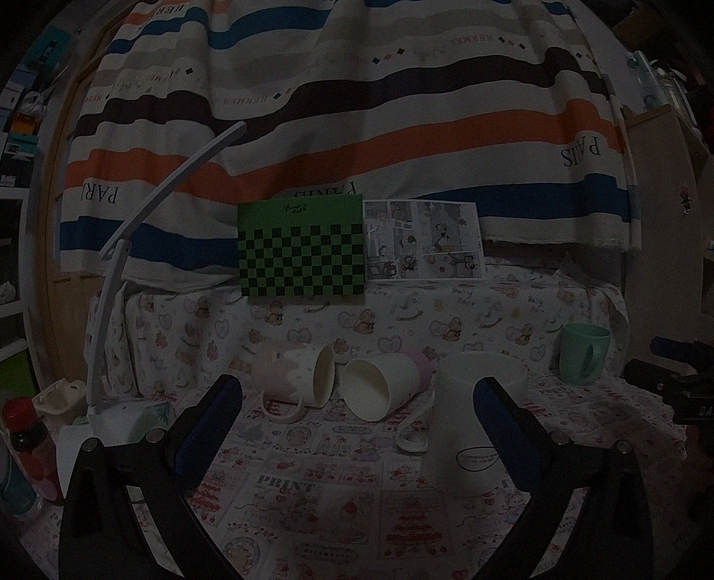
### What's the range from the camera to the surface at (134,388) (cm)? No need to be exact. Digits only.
41

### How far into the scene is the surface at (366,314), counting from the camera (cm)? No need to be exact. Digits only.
39

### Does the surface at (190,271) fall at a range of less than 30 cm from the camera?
nope

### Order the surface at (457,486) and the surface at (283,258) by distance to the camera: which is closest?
surface at (457,486)

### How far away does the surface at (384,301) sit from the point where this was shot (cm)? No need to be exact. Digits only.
38

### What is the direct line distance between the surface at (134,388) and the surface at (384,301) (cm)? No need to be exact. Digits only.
53

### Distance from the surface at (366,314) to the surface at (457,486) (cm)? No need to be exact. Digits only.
26

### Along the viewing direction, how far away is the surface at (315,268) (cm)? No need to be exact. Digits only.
36

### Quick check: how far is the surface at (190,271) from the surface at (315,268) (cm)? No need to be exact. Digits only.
24

